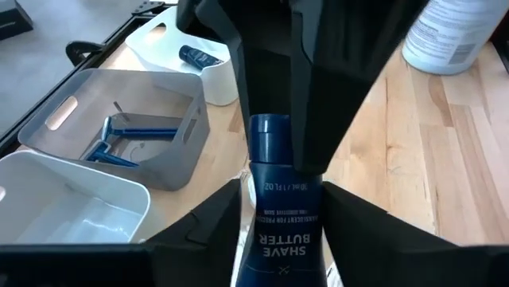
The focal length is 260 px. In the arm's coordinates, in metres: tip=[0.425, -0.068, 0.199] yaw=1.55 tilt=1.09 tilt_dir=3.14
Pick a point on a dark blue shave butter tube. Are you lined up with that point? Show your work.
Dark blue shave butter tube: pixel (283, 254)
Going straight down, the gripper lands at: (280, 191)
Offset right in the image ≈ -0.001 m
Offset up in the image ≈ -0.027 m
Image right, in the arm's axes = (cos(yaw), sin(yaw)) = (cos(1.55), sin(1.55)) = (0.021, 1.000)
Image up, in the arm's axes = (-sin(yaw), cos(yaw)) = (-1.000, 0.021)
Move = offset right · image right + offset up · image up = -0.001 · (0.021, 1.000) + (-0.027) · (-1.000, 0.021) = (0.027, -0.002) m
Target = tip + move = (0.425, -0.068) + (0.027, -0.002) = (0.452, -0.070) m
Length of the move = √(0.027² + (-0.002)²) = 0.027 m
Lined up (within 0.02 m)? 0.027 ≥ 0.02, so no
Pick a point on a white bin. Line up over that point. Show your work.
White bin: pixel (69, 204)
Going straight down, the gripper lands at: (280, 191)
Offset right in the image ≈ -0.253 m
Offset up in the image ≈ 0.103 m (measured parallel to the ground, though from here the point appears below the landing spot)
Image right, in the arm's axes = (cos(yaw), sin(yaw)) = (cos(1.55), sin(1.55)) = (0.021, 1.000)
Image up, in the arm's axes = (-sin(yaw), cos(yaw)) = (-1.000, 0.021)
Move = offset right · image right + offset up · image up = -0.253 · (0.021, 1.000) + 0.103 · (-1.000, 0.021) = (-0.108, -0.251) m
Target = tip + move = (0.425, -0.068) + (-0.108, -0.251) = (0.317, -0.319) m
Length of the move = √((-0.108)² + (-0.251)²) = 0.273 m
Lined up before moving (within 0.02 m)? 0.273 ≥ 0.02, so no
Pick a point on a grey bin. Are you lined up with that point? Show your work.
Grey bin: pixel (153, 100)
Going straight down, the gripper lands at: (280, 191)
Offset right in the image ≈ -0.182 m
Offset up in the image ≈ 0.270 m
Image right, in the arm's axes = (cos(yaw), sin(yaw)) = (cos(1.55), sin(1.55)) = (0.021, 1.000)
Image up, in the arm's axes = (-sin(yaw), cos(yaw)) = (-1.000, 0.021)
Move = offset right · image right + offset up · image up = -0.182 · (0.021, 1.000) + 0.270 · (-1.000, 0.021) = (-0.274, -0.176) m
Target = tip + move = (0.425, -0.068) + (-0.274, -0.176) = (0.151, -0.244) m
Length of the move = √((-0.274)² + (-0.176)²) = 0.326 m
Lined up (within 0.02 m)? 0.326 ≥ 0.02, so no
